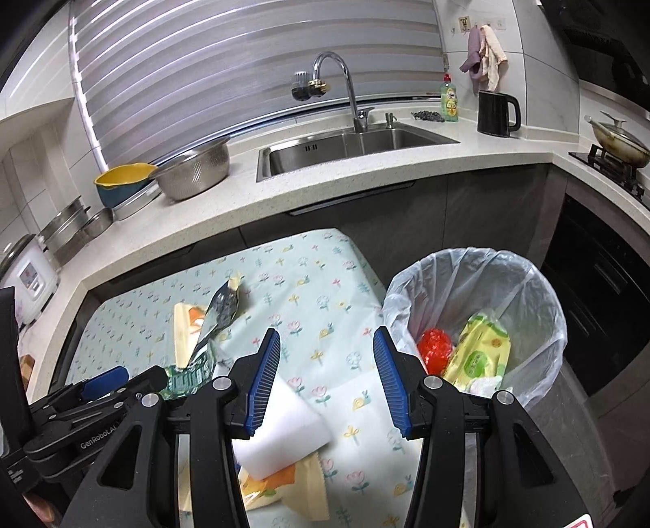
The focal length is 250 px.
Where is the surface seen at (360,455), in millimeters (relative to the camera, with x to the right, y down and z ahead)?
(30, 162, 181)

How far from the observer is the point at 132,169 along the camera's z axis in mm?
754

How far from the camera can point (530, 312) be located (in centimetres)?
28.4

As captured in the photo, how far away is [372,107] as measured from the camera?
832mm

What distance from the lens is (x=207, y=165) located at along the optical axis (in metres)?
0.579

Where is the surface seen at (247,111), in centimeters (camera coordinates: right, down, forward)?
(-32.1, -65.5, 82.9)

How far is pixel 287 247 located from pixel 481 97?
84.7 centimetres

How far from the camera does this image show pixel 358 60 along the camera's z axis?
0.774 m

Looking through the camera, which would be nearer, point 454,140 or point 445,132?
point 454,140

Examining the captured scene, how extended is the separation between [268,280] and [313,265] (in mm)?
73

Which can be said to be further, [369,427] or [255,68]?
[255,68]

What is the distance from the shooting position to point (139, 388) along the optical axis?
12.0cm

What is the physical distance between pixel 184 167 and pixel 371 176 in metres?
0.470

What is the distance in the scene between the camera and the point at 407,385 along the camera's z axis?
79 mm

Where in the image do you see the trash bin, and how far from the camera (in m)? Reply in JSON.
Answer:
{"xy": [528, 284], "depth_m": 0.280}

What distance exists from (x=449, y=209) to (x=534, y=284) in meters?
0.380

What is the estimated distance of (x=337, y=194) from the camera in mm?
496

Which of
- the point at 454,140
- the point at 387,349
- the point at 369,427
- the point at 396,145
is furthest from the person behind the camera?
the point at 396,145
